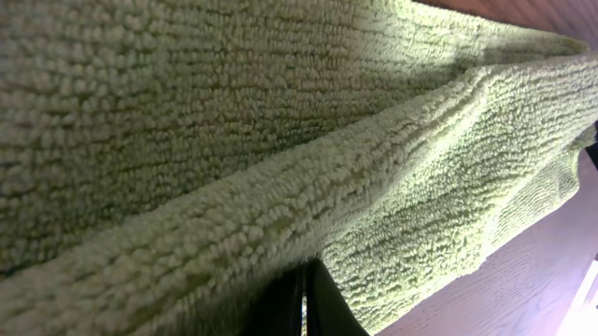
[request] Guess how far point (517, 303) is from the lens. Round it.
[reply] 0.33 metres
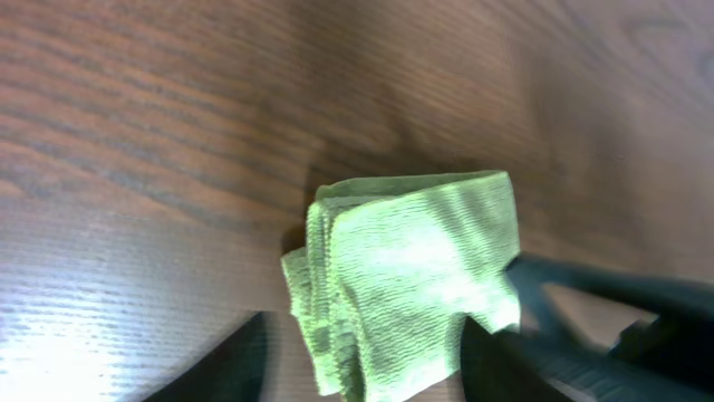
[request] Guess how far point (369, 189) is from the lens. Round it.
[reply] 0.22 metres
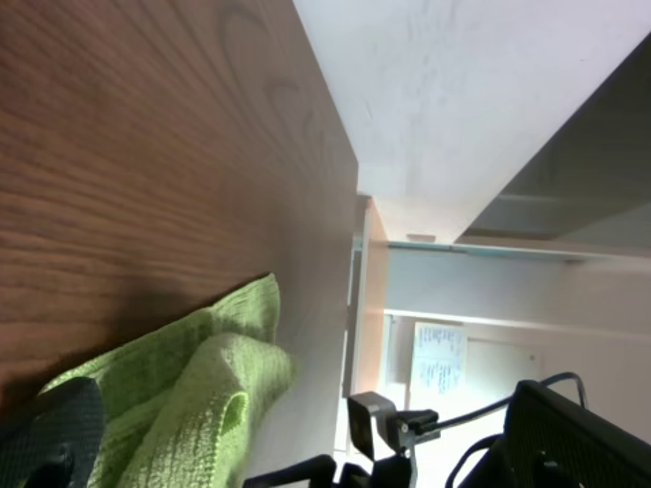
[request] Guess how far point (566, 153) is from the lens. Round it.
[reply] 3.17 metres
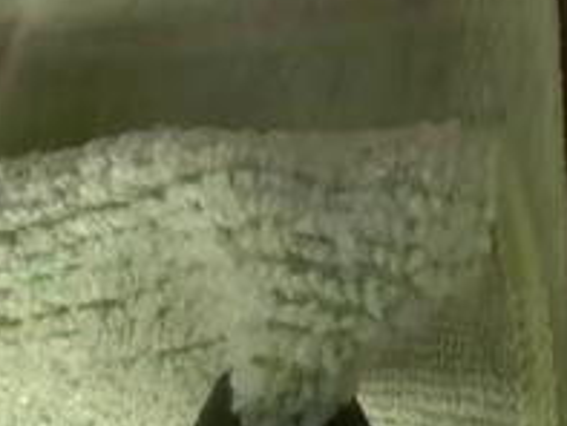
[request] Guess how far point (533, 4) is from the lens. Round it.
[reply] 0.15 metres
